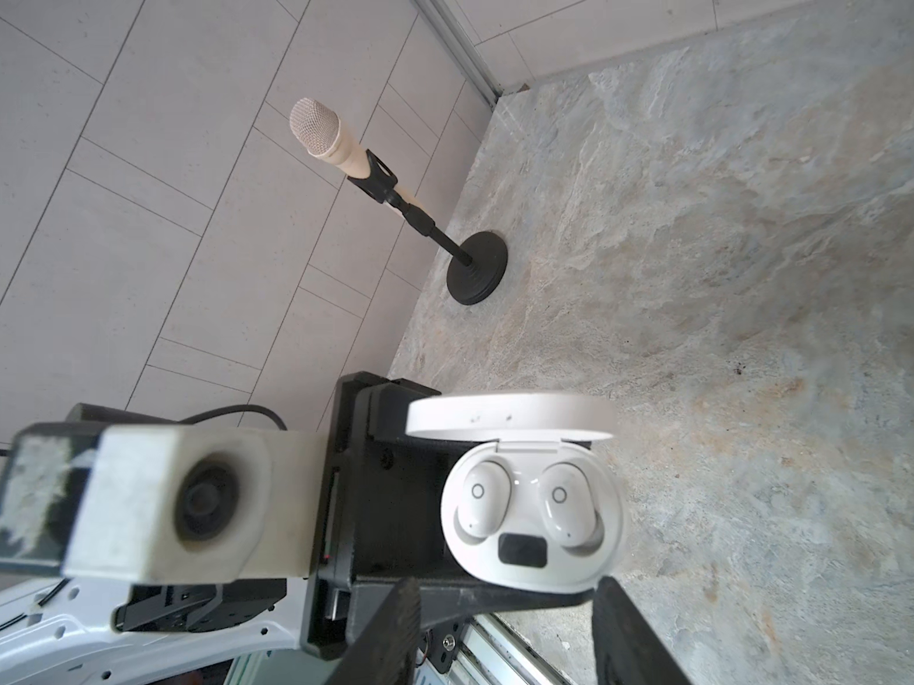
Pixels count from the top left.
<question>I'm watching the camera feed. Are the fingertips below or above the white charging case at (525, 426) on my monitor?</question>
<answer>Below.</answer>
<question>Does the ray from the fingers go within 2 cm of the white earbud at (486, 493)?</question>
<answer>Yes.</answer>
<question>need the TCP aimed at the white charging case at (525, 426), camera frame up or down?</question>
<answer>Up.</answer>
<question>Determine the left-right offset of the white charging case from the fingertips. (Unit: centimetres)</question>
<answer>Right 0.5 cm.</answer>
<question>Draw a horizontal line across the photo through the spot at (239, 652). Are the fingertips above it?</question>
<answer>Yes.</answer>
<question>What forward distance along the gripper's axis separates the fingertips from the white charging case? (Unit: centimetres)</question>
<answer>1.9 cm.</answer>
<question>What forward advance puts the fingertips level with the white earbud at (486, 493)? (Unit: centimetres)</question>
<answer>2.5 cm.</answer>
